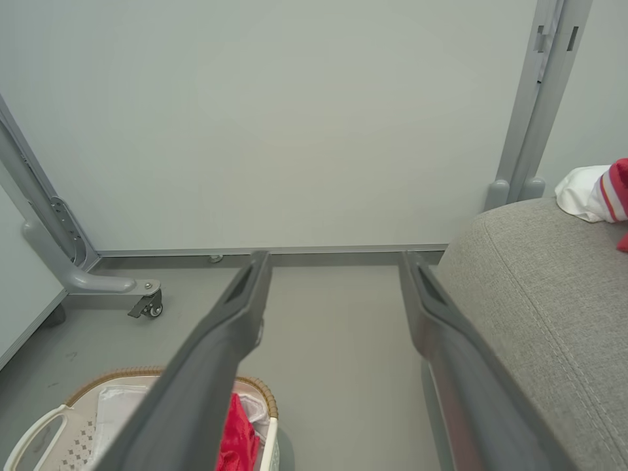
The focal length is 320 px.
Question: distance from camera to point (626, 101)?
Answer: That's 20.6 inches.

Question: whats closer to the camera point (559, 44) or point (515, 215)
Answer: It's point (515, 215).

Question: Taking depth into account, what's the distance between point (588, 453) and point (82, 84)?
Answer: That's roughly 32.8 inches.

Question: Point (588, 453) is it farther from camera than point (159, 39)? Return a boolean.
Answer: false

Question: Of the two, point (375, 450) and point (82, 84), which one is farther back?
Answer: My answer is point (82, 84).

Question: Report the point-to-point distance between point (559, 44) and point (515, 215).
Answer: approx 14.2 inches

